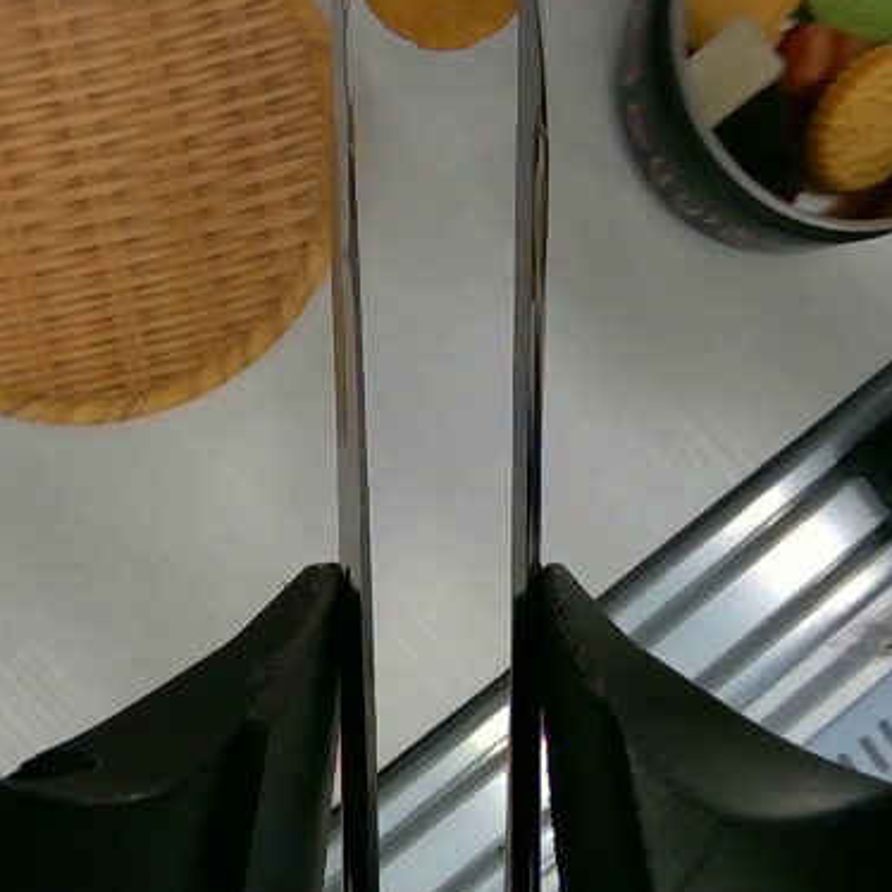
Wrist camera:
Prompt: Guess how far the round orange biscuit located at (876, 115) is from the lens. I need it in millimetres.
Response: around 304 mm

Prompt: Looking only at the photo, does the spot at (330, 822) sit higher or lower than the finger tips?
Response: lower

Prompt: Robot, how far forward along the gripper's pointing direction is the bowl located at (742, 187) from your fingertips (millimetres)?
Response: around 156 mm

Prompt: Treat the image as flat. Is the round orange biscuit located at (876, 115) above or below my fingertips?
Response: above

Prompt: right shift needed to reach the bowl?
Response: yes

